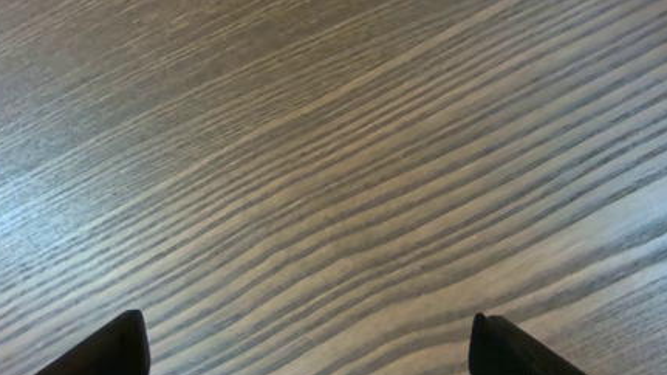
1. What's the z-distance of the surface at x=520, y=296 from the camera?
24.1cm
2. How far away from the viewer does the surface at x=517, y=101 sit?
22.9cm
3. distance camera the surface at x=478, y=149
23.2cm
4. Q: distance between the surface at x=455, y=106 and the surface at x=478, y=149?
2.3cm
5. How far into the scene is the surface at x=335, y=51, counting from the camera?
22.8cm
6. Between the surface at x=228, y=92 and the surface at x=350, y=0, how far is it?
7.0cm
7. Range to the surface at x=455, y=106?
23.0cm
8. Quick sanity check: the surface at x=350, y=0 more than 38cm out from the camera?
no
